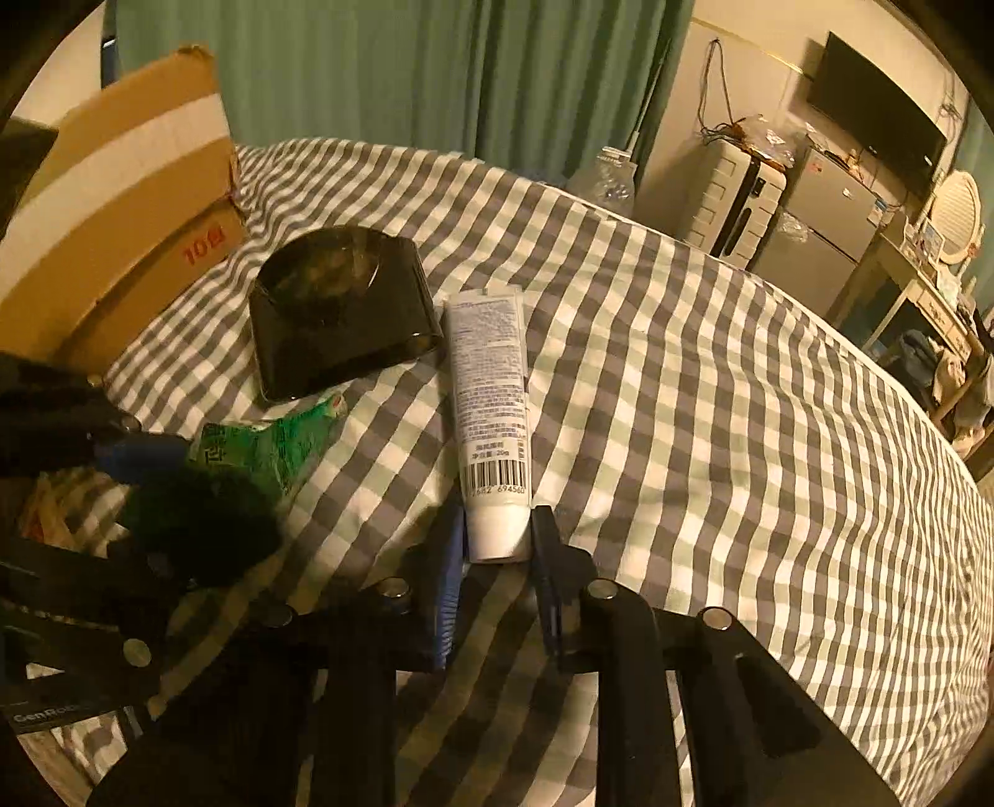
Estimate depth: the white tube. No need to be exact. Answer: approx. 13 centimetres
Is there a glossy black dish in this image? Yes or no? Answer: yes
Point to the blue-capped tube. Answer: I don't see the blue-capped tube anywhere in the frame.
